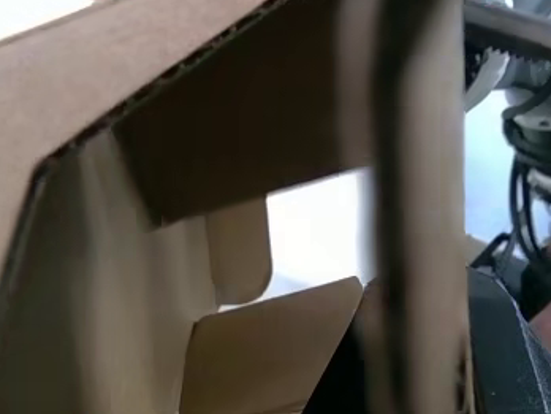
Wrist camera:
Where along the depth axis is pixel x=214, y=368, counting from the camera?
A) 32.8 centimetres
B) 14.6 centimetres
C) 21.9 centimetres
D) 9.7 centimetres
B
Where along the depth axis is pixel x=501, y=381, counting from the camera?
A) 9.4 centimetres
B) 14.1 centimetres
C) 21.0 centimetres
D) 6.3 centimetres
D
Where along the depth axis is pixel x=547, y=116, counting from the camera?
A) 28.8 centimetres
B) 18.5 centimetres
A
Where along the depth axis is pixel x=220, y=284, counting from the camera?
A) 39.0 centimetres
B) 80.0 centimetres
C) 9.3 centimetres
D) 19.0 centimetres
D
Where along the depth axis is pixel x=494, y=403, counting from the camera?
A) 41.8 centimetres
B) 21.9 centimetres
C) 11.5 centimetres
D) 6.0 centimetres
D
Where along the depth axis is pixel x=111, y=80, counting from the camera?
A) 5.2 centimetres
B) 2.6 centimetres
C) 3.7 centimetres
A
